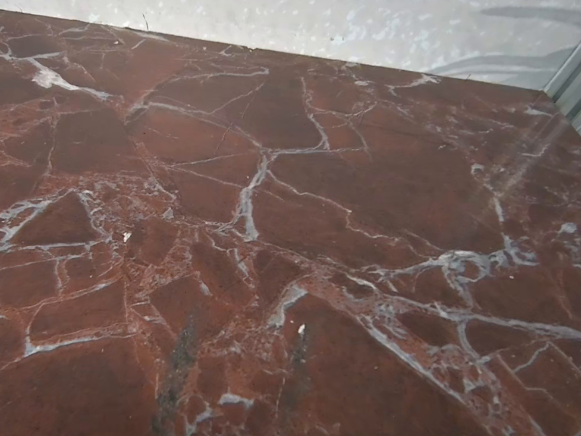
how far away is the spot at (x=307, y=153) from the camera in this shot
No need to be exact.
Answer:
0.30 m
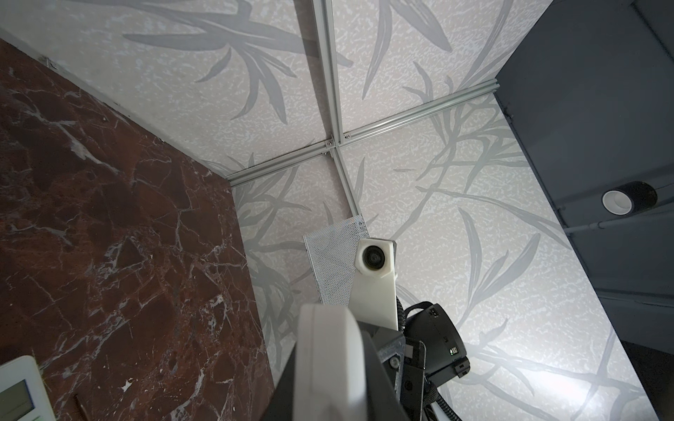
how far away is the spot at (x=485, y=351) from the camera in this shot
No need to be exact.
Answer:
0.67 m
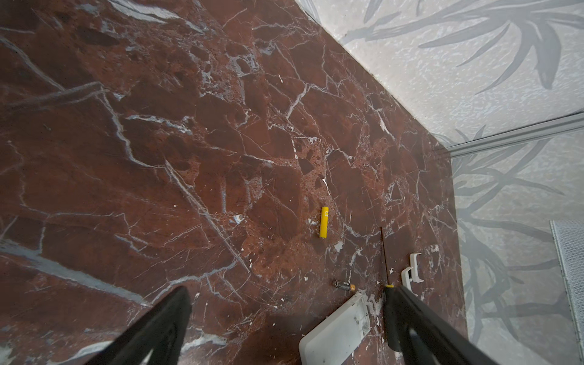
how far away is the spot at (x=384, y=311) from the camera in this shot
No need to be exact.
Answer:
0.37 m
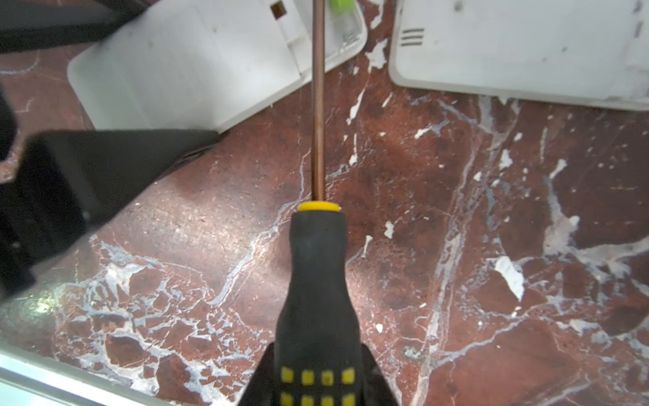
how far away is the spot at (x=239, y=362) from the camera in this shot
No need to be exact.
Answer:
0.16 m
